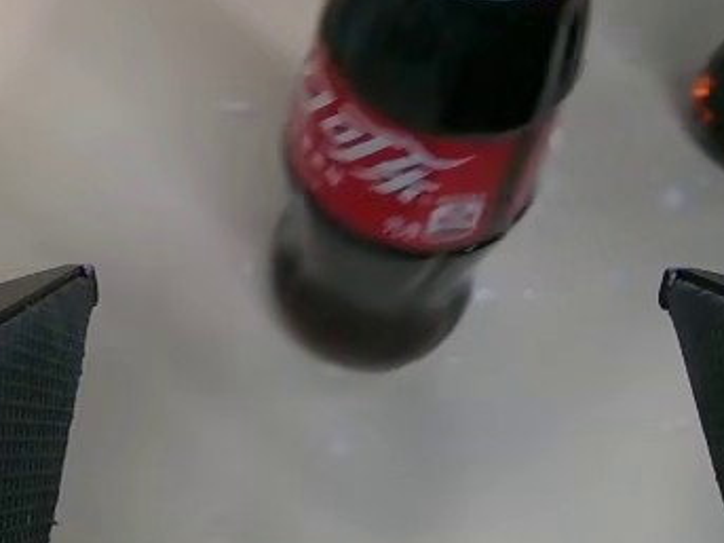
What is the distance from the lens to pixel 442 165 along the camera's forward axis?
0.524 feet

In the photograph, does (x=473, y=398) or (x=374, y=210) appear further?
(x=473, y=398)

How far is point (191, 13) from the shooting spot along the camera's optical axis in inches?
11.00

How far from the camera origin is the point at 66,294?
0.091m

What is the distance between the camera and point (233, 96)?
0.267 meters

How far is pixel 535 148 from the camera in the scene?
0.166m

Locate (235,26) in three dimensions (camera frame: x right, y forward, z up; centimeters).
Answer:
(-4.3, 27.9, 8.4)

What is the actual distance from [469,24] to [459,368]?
120 mm

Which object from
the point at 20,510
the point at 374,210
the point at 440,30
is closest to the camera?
the point at 20,510

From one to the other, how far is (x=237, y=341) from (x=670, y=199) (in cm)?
14.6

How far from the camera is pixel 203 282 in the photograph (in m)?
0.239

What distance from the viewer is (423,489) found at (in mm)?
223

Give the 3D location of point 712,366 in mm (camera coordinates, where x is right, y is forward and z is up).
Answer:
(39, 96, -11)

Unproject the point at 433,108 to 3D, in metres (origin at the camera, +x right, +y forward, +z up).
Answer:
(0.013, 0.149, 0.029)

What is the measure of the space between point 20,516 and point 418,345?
0.166 metres

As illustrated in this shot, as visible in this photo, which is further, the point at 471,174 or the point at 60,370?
the point at 471,174

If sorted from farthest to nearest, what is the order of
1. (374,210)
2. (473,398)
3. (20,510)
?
1. (473,398)
2. (374,210)
3. (20,510)

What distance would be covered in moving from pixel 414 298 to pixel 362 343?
0.087ft

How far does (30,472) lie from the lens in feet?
0.263

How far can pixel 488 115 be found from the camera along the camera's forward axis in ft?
0.493

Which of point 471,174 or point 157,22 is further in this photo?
point 157,22

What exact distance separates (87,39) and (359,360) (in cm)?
14.1

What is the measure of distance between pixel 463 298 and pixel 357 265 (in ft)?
0.185
